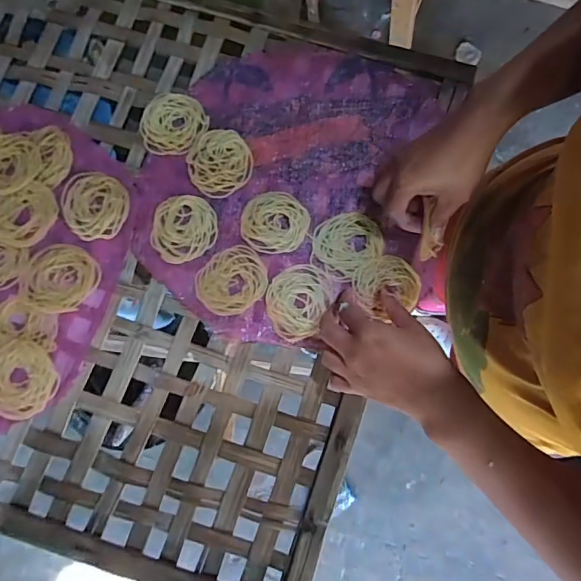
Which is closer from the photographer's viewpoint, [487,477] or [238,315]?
[487,477]

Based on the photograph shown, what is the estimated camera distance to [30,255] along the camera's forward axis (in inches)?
20.89

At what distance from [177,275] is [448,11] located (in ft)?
4.710

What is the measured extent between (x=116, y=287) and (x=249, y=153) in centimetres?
20.0

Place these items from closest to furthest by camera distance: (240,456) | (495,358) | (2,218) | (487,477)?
(487,477) < (495,358) < (240,456) < (2,218)

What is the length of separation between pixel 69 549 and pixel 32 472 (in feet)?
0.266

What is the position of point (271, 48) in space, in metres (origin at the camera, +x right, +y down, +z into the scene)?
(-0.021, -0.281, 0.516)

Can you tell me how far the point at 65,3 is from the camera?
1.900ft

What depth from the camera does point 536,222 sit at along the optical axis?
1.117ft

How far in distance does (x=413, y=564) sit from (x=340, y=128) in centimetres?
122.7

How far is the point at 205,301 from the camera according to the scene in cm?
49.3

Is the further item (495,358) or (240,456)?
(240,456)

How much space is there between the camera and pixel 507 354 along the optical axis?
15.64 inches

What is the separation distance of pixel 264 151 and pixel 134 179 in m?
0.147

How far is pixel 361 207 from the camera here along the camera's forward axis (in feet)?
1.594

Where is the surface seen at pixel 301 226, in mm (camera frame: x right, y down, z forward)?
(13, -68, 486)

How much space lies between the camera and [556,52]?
339 mm

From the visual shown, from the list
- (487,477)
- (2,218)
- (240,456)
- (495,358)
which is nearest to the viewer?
(487,477)

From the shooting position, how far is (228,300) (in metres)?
0.491

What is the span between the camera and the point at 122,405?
0.500 m

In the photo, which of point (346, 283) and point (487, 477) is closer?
point (487, 477)

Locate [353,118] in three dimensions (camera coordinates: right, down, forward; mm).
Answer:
(71, -193, 493)

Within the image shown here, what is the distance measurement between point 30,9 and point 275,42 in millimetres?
310
